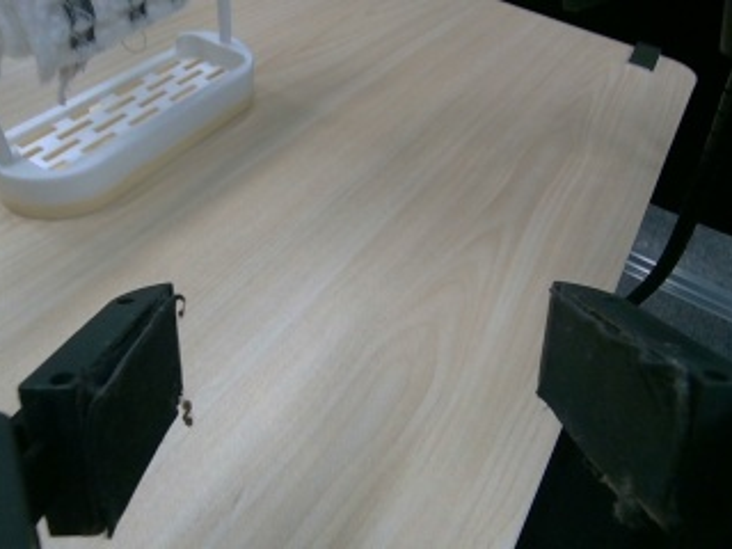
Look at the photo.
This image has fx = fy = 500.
Looking at the spot at pixel x=515, y=518 and the spot at pixel x=255, y=264, what sits nearer the lens is the spot at pixel x=515, y=518.
Of the pair the spot at pixel x=204, y=376 and the spot at pixel x=58, y=243, the one farther out is the spot at pixel x=58, y=243.
Of the spot at pixel x=703, y=378 and the spot at pixel x=211, y=293, the shallower in depth is the spot at pixel x=703, y=378.
The depth of the spot at pixel x=563, y=154 is 325 mm.
